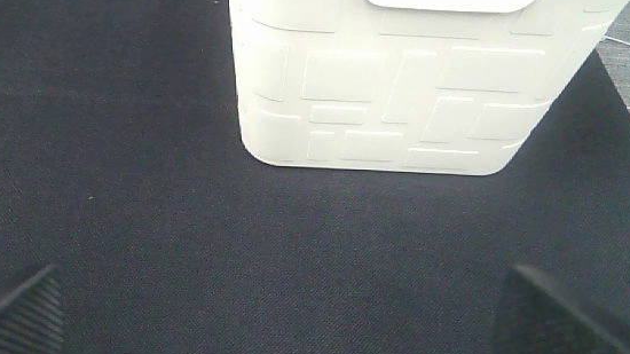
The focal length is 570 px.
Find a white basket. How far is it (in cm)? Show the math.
Position in the image: (417, 63)
Edges: (233, 38), (600, 38)
Size in pixels = 600 - 233 = 367 px
Actual size ≈ 20.4 cm
Depth = focal length * actual size / size in pixels = 570 * 20.4 / 367 = 31.7 cm
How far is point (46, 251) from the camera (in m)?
0.367
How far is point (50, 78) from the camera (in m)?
0.459
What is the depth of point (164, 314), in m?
0.345
